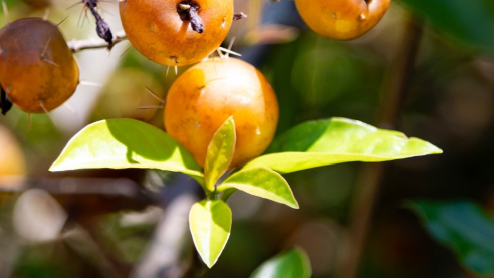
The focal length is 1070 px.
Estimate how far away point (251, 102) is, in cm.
23.0
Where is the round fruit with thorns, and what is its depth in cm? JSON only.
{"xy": [176, 7], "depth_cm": 21.6}
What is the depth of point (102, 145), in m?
0.224
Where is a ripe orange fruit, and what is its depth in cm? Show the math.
Position in the image: (218, 105)
Opposite edges: (166, 100), (278, 115)
Span in pixels = √((278 − 166)² + (115 − 100)²) = 113 px
Physical span ≈ 2.5 cm
Depth = focal length × physical span ÷ span in pixels = 1070 × 2.5 ÷ 113 = 23.7 cm
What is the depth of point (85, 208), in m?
0.323
